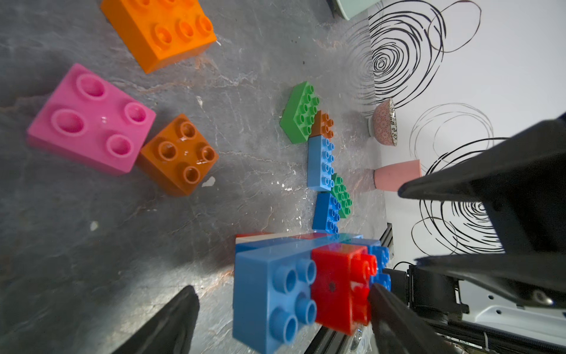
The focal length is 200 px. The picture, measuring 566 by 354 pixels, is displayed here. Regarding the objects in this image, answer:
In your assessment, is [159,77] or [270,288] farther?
[159,77]

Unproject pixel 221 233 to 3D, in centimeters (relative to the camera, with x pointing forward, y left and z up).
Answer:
(14.7, 4.4, -3.8)

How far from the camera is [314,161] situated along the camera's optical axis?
25.2 centimetres

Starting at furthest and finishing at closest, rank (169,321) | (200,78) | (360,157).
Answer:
(360,157), (200,78), (169,321)

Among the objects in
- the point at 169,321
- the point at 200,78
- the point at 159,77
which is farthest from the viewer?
the point at 200,78

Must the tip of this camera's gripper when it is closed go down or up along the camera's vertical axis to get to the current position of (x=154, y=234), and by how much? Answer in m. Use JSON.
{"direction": "up", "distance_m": 0.021}

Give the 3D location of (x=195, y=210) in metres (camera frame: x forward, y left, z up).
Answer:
(0.133, 0.057, -0.020)

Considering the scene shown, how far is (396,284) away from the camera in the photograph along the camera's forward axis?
0.398m

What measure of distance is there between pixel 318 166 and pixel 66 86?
21.6 centimetres

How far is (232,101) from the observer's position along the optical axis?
16.5 cm

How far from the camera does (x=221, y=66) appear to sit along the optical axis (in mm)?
158

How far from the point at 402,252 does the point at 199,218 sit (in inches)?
29.61

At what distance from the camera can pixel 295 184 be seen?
0.231m

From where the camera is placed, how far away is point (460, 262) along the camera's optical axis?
0.332 feet

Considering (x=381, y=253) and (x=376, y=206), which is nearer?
(x=381, y=253)

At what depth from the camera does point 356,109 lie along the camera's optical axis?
462 millimetres

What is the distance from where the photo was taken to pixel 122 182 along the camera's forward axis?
4.03 inches

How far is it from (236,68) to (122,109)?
0.353 feet

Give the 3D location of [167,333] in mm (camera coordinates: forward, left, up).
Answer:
(71, 40, -52)

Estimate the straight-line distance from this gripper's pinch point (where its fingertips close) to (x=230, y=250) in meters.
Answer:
0.069

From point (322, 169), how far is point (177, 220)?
0.174 metres

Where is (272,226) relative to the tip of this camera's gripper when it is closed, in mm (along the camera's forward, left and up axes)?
(98, 8, 8)

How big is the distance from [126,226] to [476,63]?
810mm

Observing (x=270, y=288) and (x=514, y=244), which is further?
(x=514, y=244)

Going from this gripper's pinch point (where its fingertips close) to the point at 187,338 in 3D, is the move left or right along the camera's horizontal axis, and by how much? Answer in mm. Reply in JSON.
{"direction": "left", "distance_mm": 40}

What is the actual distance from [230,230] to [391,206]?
2.219 feet

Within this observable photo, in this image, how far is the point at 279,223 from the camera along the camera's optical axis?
0.663ft
